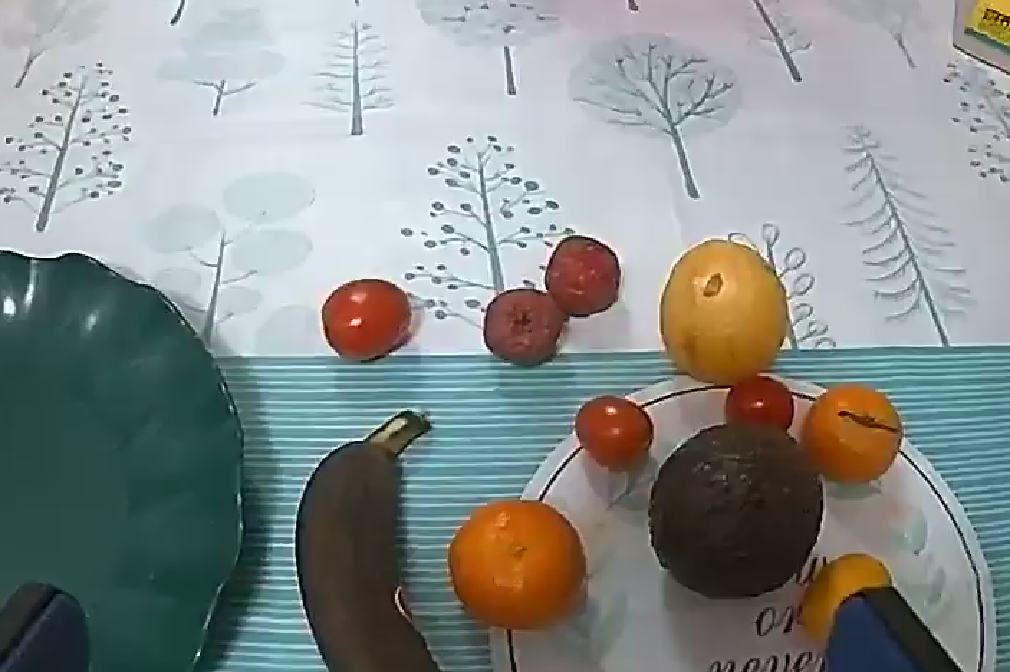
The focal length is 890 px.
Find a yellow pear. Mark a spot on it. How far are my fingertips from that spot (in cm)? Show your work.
Where the fingertips would meet: at (446, 575), depth ~ 13.1 cm
Yellow pear: at (723, 313), depth ~ 32.3 cm
Forward = object depth - fingertip depth = 32.3 - 13.1 = 19.2 cm
Right of the fingertips ~ 10.4 cm
Down from the fingertips ~ -4.7 cm
Straight-line distance = sqrt(forward**2 + right**2 + down**2) = sqrt(19.2**2 + 10.4**2 + (-4.7)**2) = 22.3 cm
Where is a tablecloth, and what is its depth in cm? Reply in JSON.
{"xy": [598, 62], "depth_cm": 46.8}
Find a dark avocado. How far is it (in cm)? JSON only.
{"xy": [737, 514], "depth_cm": 26.8}
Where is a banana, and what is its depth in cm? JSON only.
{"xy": [397, 622], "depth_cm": 27.6}
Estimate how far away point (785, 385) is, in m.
0.333
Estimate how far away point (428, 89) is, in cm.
45.5
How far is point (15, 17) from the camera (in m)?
0.513
